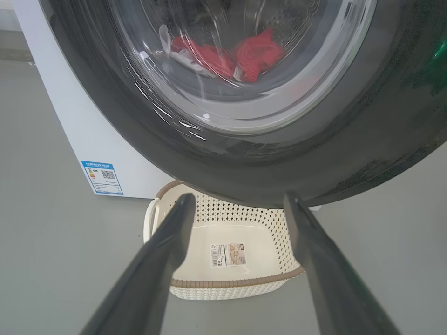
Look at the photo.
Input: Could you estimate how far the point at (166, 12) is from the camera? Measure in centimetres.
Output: 38.3
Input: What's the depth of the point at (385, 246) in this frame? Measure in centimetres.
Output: 56.2
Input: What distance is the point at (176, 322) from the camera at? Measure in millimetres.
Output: 414
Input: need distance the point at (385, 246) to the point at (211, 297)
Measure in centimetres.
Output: 48.5
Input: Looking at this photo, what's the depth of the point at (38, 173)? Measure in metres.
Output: 0.634
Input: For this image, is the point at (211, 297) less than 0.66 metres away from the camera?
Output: Yes.
